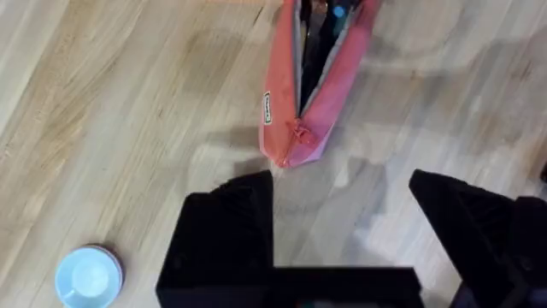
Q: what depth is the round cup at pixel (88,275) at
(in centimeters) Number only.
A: 38.6
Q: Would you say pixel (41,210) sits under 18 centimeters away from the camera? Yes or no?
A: no
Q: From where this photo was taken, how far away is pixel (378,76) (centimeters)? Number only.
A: 39.5
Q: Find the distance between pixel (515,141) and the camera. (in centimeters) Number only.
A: 39.1
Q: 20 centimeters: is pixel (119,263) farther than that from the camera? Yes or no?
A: yes
